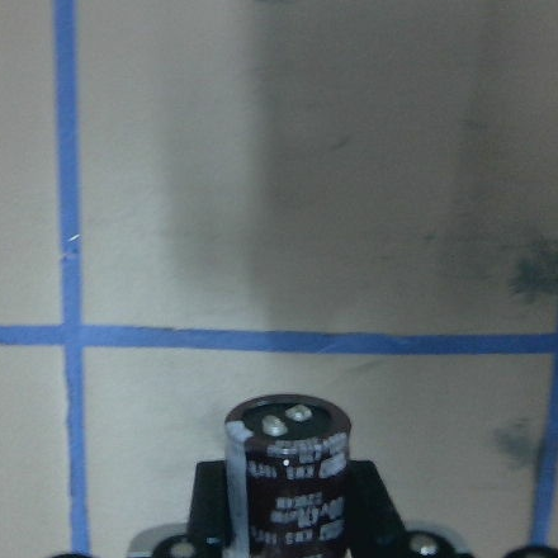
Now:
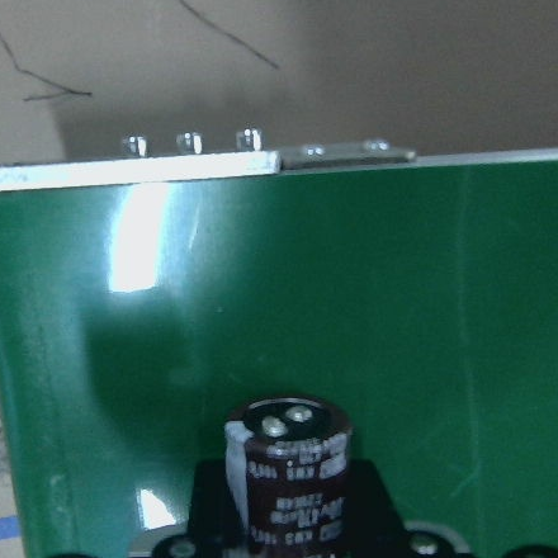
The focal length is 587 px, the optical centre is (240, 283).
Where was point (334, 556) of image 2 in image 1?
moved
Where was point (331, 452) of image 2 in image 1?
moved
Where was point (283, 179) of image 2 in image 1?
out of view
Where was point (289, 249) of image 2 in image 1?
out of view
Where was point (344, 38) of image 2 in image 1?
out of view
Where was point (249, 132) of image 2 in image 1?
out of view
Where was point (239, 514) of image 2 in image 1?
moved
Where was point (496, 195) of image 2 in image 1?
out of view
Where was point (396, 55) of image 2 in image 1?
out of view
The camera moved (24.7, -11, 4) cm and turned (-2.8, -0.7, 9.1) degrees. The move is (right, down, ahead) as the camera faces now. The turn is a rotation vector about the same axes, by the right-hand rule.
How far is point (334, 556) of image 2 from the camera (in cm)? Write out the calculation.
In image 1: it moved, so can't triangulate
Estimated depth ~ 14.0 cm
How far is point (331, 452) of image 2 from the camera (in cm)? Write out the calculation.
In image 1: it moved, so can't triangulate
Estimated depth ~ 13.3 cm
